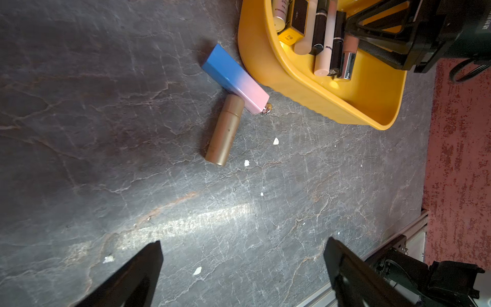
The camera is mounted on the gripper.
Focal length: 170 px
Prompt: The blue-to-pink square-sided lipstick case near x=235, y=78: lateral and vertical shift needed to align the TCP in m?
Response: 0.01 to the left; 0.07 up

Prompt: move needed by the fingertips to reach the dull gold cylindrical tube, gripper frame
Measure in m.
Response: 0.02 to the left; 0.03 up; 0.09 forward

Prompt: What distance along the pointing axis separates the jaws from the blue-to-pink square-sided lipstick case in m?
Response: 0.11

